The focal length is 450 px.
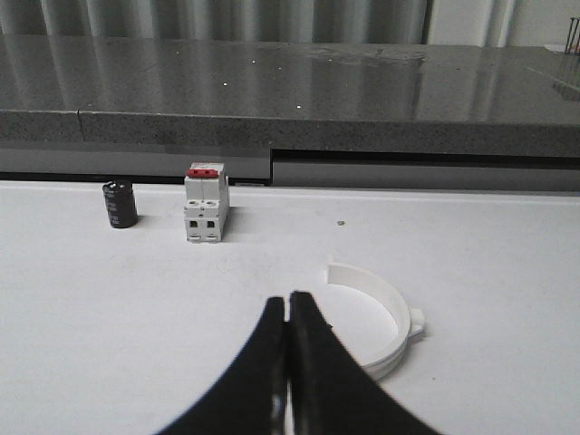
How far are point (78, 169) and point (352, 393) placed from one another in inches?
23.34

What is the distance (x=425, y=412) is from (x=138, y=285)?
260 millimetres

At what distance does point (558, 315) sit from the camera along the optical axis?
37.9cm

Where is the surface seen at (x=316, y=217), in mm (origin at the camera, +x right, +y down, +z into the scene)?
(35, 12, 521)

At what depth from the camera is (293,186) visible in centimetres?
59.3

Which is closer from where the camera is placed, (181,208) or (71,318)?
(71,318)

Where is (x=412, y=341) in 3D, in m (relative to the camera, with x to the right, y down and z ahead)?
(0.098, 0.105, 0.351)

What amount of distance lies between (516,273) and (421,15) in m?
0.781

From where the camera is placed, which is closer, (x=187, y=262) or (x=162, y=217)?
(x=187, y=262)

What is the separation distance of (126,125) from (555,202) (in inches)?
21.16

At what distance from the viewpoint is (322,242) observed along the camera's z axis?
0.473 m

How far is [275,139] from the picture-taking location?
54.5 cm

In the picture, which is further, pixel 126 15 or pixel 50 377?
pixel 126 15

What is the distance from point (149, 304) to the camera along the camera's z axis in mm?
385

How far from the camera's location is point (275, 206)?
1.778ft

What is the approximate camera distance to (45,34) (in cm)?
108.2

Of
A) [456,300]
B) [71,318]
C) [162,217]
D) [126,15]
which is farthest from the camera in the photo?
[126,15]

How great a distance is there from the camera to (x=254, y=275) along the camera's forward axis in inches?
16.64

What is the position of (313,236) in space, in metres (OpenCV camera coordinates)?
(0.028, 0.032, 0.482)

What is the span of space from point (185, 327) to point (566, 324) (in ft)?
1.023

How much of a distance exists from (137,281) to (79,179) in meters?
0.250

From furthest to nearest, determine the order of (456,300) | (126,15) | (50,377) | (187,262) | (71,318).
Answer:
1. (126,15)
2. (187,262)
3. (456,300)
4. (71,318)
5. (50,377)

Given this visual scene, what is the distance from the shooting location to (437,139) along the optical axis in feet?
1.767
